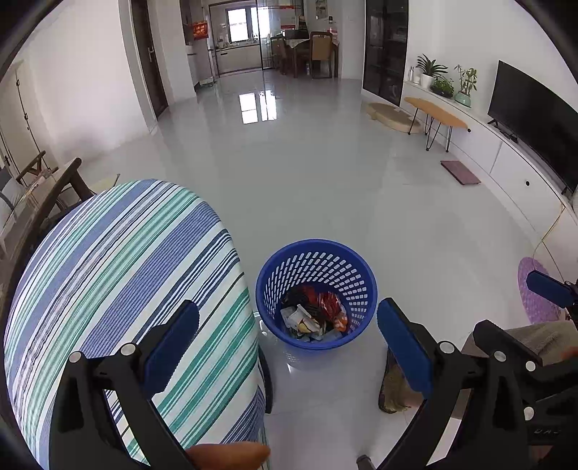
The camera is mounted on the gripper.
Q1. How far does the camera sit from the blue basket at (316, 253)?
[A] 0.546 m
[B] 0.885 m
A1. A

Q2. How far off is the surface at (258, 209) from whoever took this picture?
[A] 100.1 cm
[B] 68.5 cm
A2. A

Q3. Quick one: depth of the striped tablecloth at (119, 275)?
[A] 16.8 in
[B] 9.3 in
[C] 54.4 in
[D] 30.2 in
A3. B

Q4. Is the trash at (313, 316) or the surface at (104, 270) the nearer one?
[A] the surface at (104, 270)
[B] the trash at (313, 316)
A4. A

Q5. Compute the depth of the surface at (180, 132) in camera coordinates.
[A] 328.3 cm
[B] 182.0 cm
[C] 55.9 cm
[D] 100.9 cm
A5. B

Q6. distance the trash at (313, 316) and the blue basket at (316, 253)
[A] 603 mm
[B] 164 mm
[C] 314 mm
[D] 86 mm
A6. B

